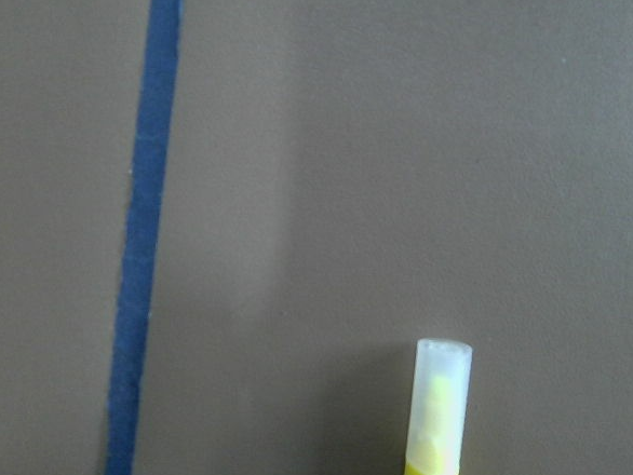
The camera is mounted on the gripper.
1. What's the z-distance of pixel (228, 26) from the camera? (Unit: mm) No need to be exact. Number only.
145
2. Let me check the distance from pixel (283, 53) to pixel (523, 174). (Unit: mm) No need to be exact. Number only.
79
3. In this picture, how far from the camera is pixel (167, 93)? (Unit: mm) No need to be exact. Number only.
148
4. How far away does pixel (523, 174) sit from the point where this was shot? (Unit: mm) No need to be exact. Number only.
147
